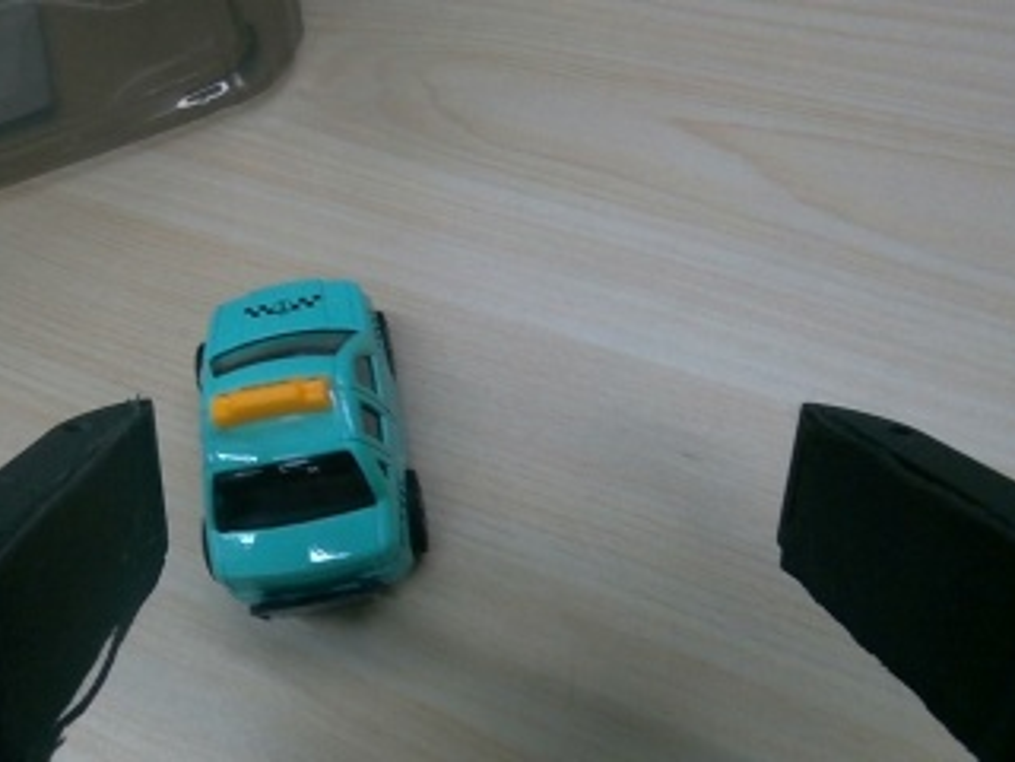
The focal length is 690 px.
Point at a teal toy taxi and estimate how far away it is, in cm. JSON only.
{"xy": [312, 500], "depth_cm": 11.7}
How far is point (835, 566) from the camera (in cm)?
8.3
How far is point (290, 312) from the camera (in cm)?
13.7
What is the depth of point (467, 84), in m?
0.19
